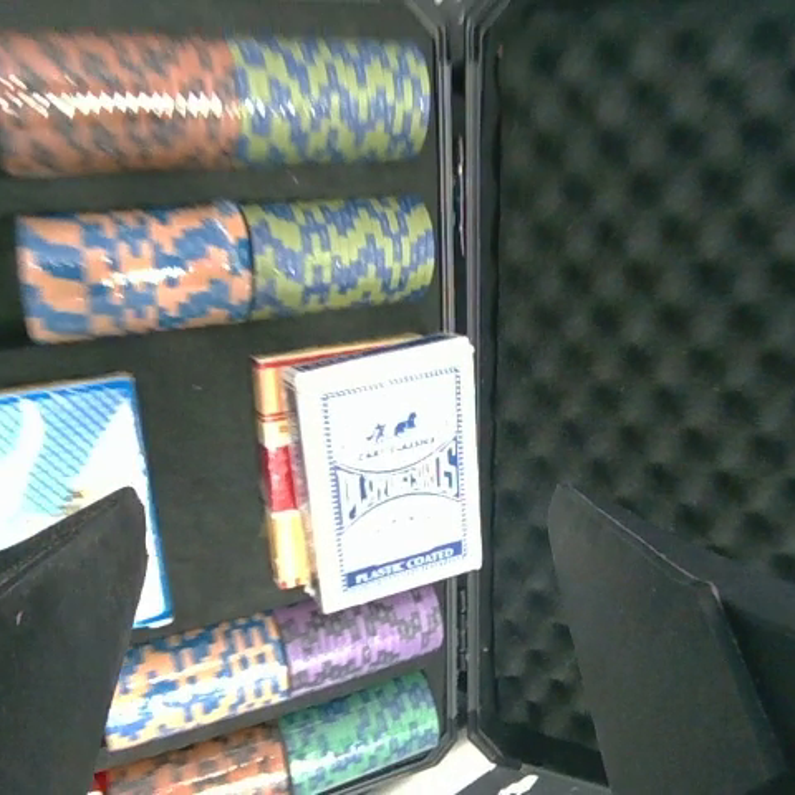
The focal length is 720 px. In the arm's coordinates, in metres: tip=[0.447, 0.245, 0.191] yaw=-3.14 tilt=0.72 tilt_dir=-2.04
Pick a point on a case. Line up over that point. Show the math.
Case: at (789, 393)
Spot straight below the gripper: (225, 384)
Error right in the image ≈ 0.191 m
Error up in the image ≈ -0.005 m
Image right, in the arm's axes = (cos(yaw), sin(yaw)) = (cos(-3.14), sin(-3.14)) = (-1.000, -0.002)
Image up, in the arm's axes = (-sin(yaw), cos(yaw)) = (0.002, -1.000)
Move = error right × image right + error up × image up = 0.191 × (-1.000, -0.002) + (-0.005) × (0.002, -1.000) = (-0.191, 0.005) m
Goal = tip + move = (0.447, 0.245) + (-0.191, 0.005) = (0.256, 0.250) m
Length of the move = √((-0.191)² + 0.005²) = 0.191 m
Lined up before the move (within 0.02 m)? 0.191 ≥ 0.02, so no
